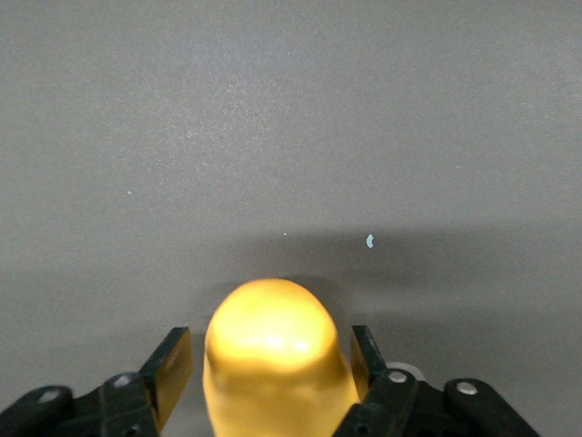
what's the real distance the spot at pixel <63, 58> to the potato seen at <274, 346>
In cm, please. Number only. 16.9
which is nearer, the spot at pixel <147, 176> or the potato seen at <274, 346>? potato seen at <274, 346>
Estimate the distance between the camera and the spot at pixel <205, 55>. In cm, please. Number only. 17.1
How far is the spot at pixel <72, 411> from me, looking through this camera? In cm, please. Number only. 10.3
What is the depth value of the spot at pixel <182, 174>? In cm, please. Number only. 17.5
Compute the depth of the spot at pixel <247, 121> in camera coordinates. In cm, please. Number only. 17.3
